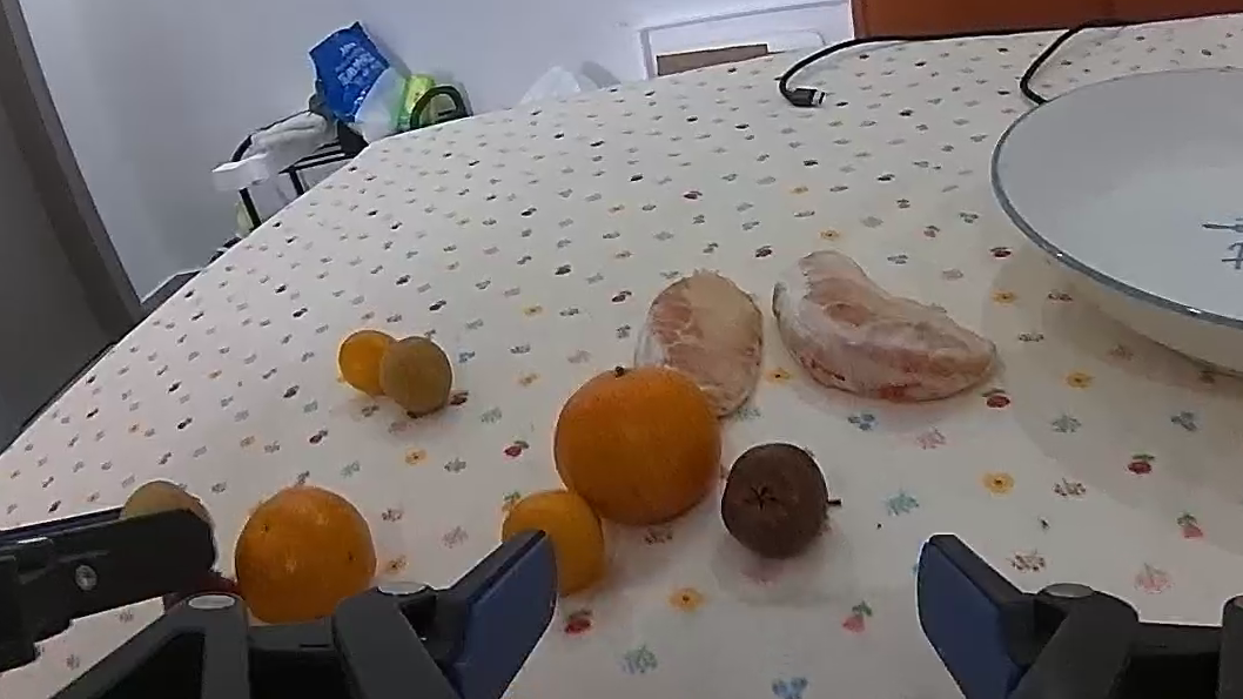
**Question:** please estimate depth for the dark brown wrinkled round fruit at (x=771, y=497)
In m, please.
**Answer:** 0.199 m.

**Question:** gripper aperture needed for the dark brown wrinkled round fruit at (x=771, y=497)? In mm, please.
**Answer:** 25 mm.

